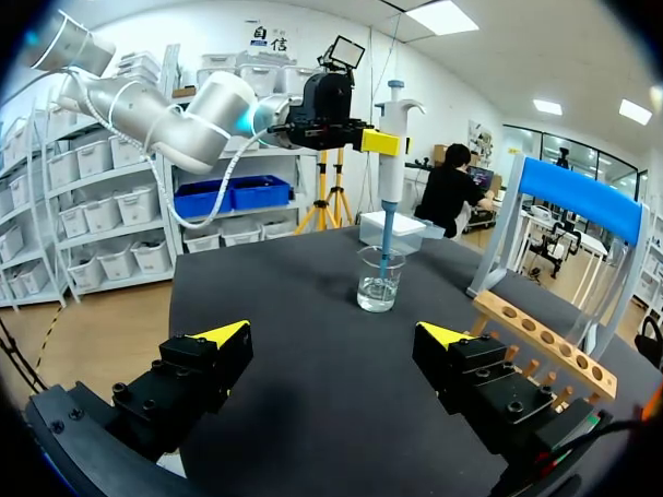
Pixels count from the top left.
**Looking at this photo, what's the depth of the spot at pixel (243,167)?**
Approximately 76.2 inches

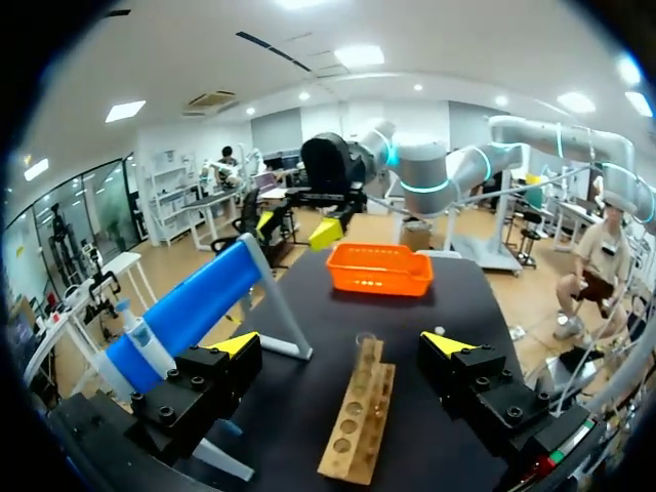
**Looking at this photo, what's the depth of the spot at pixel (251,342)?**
Approximately 3.7 inches

